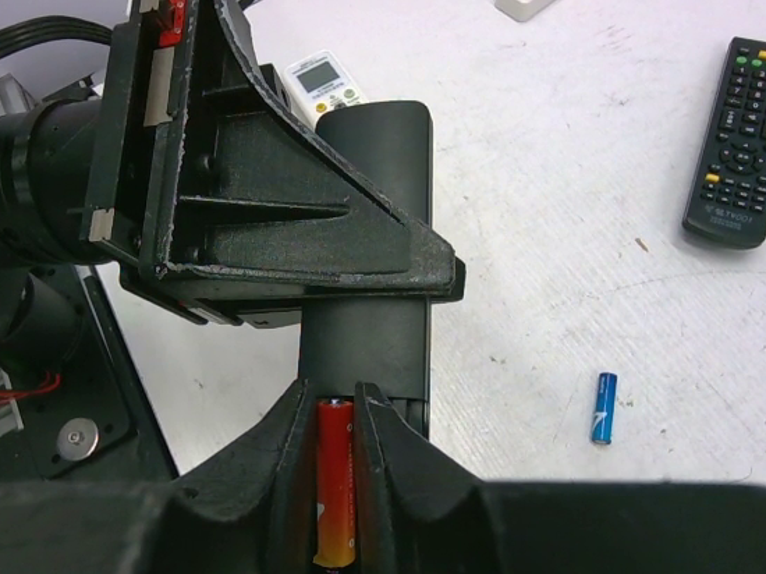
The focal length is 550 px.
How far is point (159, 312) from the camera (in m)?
0.406
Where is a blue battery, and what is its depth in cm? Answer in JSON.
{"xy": [602, 429], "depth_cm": 32.2}
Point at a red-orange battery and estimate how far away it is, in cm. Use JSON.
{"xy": [336, 492], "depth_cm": 14.0}
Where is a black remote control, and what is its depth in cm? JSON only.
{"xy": [738, 172], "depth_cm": 35.7}
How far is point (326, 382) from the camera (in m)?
0.156
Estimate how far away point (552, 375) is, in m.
0.347
